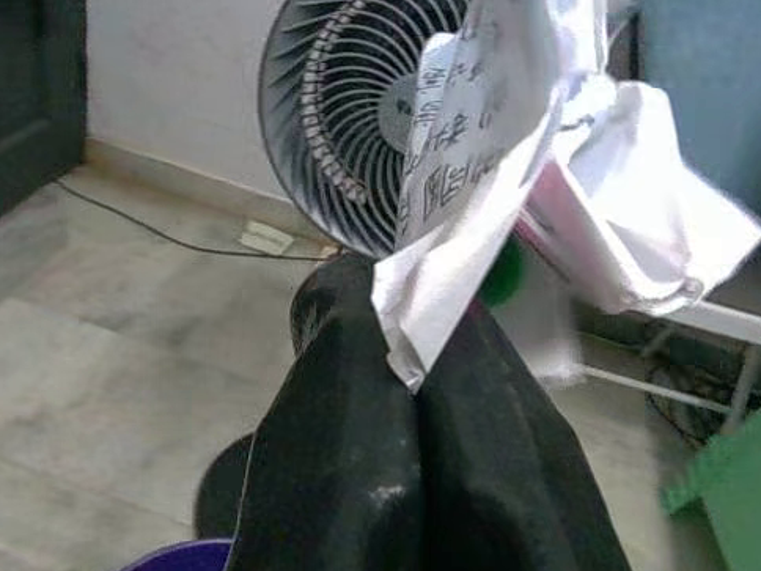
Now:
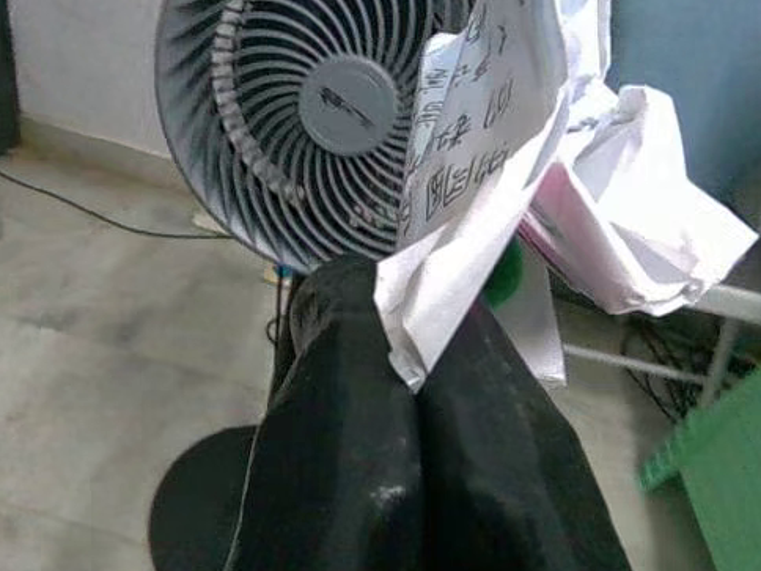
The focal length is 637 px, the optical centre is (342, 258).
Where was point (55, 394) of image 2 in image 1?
[112, 387]
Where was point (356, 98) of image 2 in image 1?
hidden
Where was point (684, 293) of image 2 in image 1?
on the gripper
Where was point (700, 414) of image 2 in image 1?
[722, 440]
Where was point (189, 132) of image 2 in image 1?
[281, 134]
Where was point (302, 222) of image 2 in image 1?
[370, 215]
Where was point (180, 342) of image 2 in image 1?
[226, 348]
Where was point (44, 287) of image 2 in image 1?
[104, 291]
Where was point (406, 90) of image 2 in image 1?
hidden
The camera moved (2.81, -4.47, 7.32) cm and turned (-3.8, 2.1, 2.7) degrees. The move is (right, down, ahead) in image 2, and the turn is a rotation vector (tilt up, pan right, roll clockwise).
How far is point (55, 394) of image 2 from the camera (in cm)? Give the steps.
Match in image 1: (112, 387)
Lens distortion: small
Without the rotation = (112, 387) rotated by (3.8, -2.1, -2.7) degrees = (94, 356)
Parallax in x = 94 - 55 = 39 px
Pixels from centre = 94 - 342 = -248 px
Depth = (focal length * move right - pixels from centre * move ahead) / parallax = (637 * 2.81 - (-248) * 7.32) / 39 = (1789.97 - (-1815.36)) / 39 = 3605.33 / 39 = 92.4 cm
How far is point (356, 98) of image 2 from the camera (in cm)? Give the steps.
Match in image 1: hidden, so can't triangulate
Depth ~ 37.2 cm
